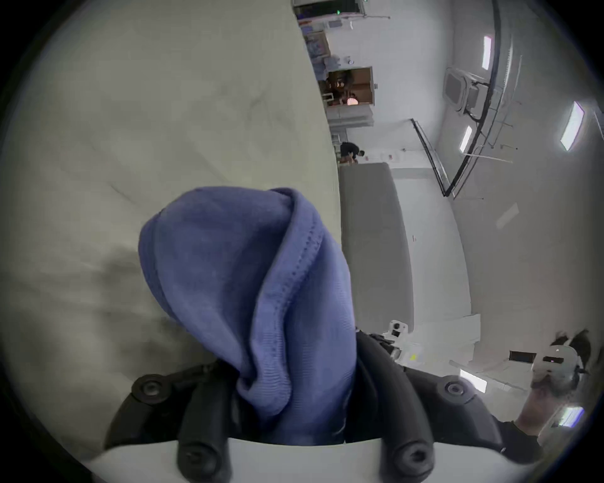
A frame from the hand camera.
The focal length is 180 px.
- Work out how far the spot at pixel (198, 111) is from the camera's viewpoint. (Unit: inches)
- Approximately 5.3 inches
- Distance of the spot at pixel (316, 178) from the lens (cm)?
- Approximately 71.8 centimetres
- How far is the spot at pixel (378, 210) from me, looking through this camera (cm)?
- Approximately 145.4 centimetres
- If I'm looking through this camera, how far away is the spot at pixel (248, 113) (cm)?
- Approximately 23.0 centimetres
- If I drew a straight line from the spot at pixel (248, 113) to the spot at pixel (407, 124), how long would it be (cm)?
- Approximately 763.5 centimetres
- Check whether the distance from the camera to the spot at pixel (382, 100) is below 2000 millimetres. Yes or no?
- No
